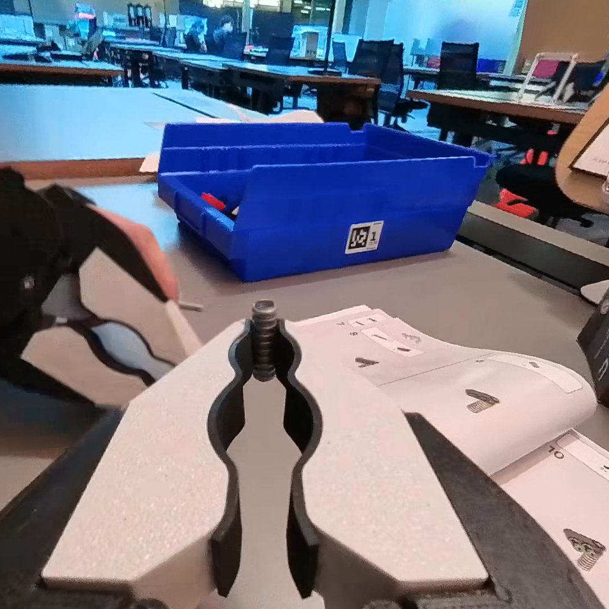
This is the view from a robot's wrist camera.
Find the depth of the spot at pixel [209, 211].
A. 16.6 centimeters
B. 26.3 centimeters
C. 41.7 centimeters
C.
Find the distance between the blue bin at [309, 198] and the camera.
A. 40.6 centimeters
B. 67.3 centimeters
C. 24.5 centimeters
A.
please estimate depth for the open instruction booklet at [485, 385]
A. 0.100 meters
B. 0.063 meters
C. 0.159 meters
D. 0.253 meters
D.
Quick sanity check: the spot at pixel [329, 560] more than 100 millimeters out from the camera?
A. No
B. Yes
A.
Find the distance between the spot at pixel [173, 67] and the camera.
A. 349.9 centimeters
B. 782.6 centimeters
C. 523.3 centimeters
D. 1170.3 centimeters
C.
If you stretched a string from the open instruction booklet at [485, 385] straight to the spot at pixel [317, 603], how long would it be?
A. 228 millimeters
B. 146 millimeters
B.
